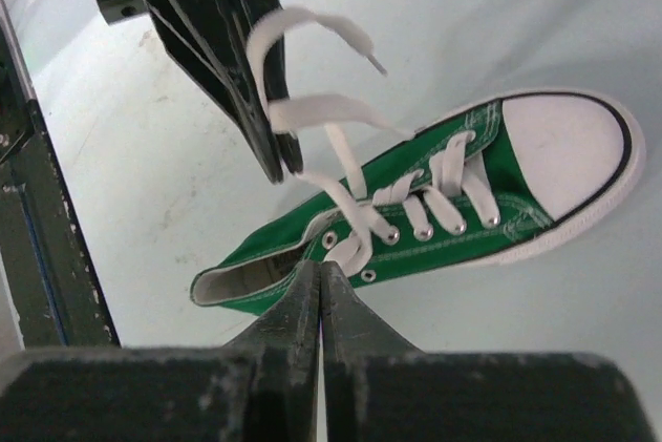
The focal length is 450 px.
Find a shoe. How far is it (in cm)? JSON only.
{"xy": [505, 177], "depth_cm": 23.2}
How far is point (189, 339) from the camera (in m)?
0.376
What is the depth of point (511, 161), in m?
0.232
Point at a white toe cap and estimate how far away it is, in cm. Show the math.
Position in the image: (563, 130)
Edge pixels: (548, 94), (591, 196)
Size in pixels = √((591 - 548)² + (196 - 94)²) = 111 px
True size ≈ 5.7 cm
Distance = focal length · true size / size in pixels = 450 · 5.7 / 111 = 23.1 cm
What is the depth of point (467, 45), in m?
0.292
